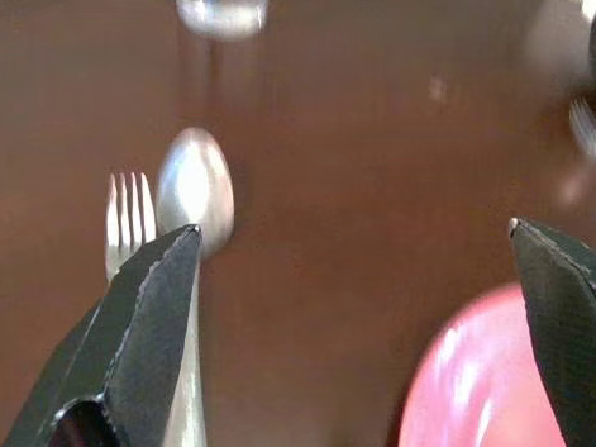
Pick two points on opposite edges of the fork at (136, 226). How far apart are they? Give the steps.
Actual size ≈ 2.4 cm
Edges: (106, 226), (154, 227)
Apparent size = √((154 − 106)² + (227 − 226)²) = 48 px
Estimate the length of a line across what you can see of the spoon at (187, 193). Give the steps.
Actual size ≈ 3.9 cm
Edges: (157, 193), (232, 193)
Apparent size = 232 − 157 = 75 px
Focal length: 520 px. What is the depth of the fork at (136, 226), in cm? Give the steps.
Distance = focal length × actual size ÷ apparent size = 520 × 2.4 ÷ 48 = 26.0 cm
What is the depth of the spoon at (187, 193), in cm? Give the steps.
Distance = focal length × actual size ÷ apparent size = 520 × 3.9 ÷ 75 = 27.0 cm
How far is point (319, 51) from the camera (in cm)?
42.9
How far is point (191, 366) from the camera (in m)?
0.221
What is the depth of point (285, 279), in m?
0.266
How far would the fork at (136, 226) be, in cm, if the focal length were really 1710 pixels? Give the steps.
Distance = focal length × actual size ÷ apparent size = 1710 × 2.4 ÷ 48 = 85.5 cm
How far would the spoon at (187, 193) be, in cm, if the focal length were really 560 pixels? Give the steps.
Distance = focal length × actual size ÷ apparent size = 560 × 3.9 ÷ 75 = 29.1 cm
